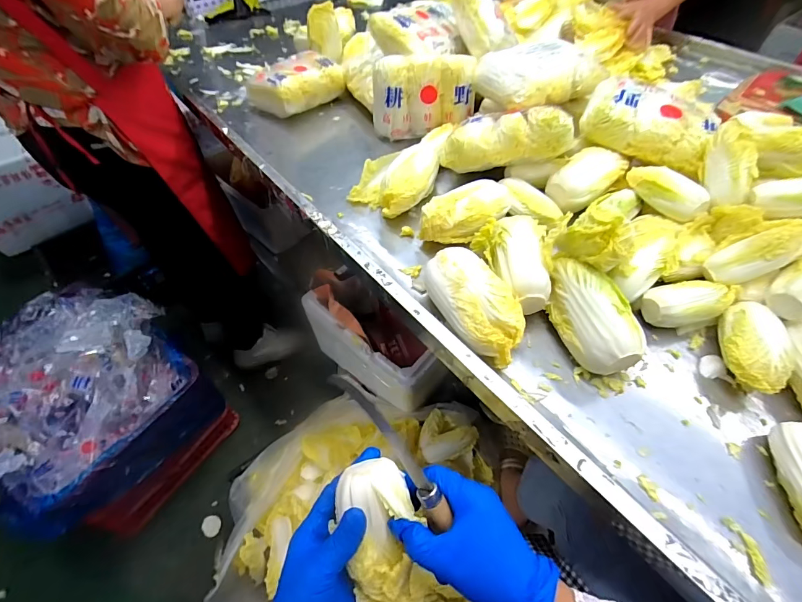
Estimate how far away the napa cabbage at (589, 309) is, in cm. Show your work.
Opposite edges: (556, 257), (623, 371)
Actual span ≈ 15.4 cm
Apparent span = √((623 - 556)² + (371 - 257)²) = 132 px
Focal length ≈ 390 px
Distance from the camera = focal length · actual span / apparent span = 390 · 15.4 / 132 = 45.5 cm
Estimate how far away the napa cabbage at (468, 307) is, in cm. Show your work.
Opposite edges: (431, 258), (517, 345)
Actual span ≈ 14.6 cm
Apparent span = √((517 - 431)² + (345 - 258)²) = 122 px
Distance from the camera = focal length · actual span / apparent span = 390 · 14.6 / 122 = 46.7 cm
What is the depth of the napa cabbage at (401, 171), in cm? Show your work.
Opposite edges: (348, 200), (454, 126)
Actual span ≈ 22.0 cm
Apparent span = √((454 - 348)² + (200 - 126)²) = 129 px
Distance from the camera = focal length · actual span / apparent span = 390 · 22.0 / 129 = 66.5 cm
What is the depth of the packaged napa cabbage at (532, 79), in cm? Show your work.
Opposite edges: (473, 87), (606, 70)
Actual span ≈ 23.1 cm
Apparent span = √((606 - 473)² + (87 - 70)²) = 134 px
Distance from the camera = focal length · actual span / apparent span = 390 · 23.1 / 134 = 67.2 cm
